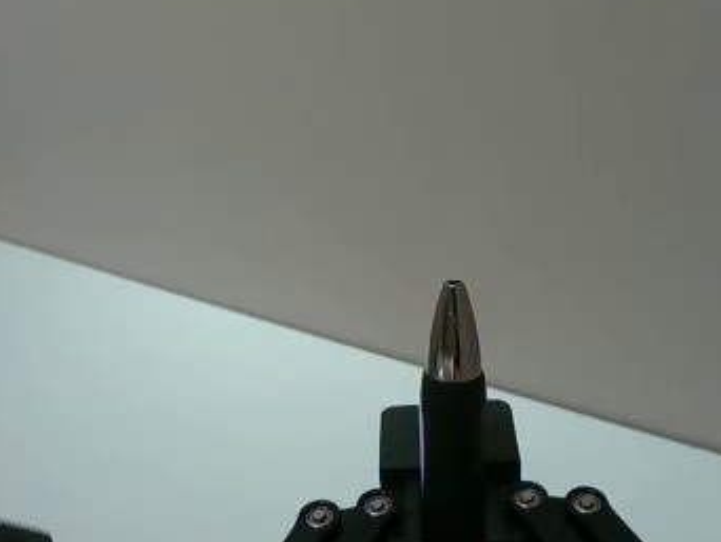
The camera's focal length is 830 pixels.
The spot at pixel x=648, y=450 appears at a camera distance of 46 cm.
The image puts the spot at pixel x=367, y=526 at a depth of 15 cm.
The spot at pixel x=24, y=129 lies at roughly 68 cm from the camera.
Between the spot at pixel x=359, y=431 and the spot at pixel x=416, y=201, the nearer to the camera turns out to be the spot at pixel x=416, y=201.
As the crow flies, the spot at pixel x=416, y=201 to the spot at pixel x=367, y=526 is 31 cm.
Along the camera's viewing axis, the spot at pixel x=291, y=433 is 55 cm out.
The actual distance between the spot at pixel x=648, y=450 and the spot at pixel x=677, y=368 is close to 6 cm.
